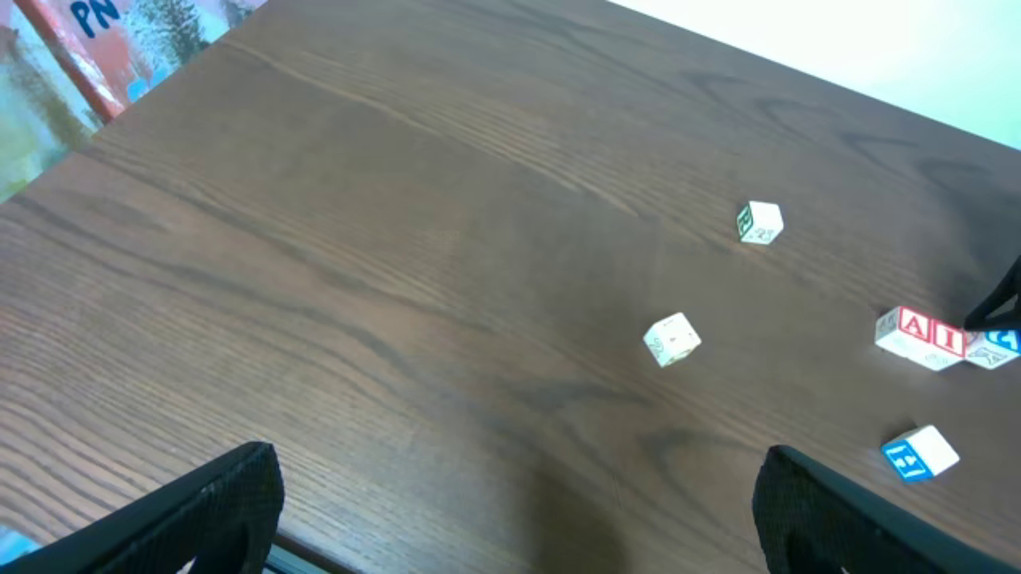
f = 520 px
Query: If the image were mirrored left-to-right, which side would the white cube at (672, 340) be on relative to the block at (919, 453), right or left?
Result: Right.
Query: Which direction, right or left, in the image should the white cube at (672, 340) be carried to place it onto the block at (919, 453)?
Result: Right.
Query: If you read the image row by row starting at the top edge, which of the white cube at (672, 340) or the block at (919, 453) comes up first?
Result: The white cube.
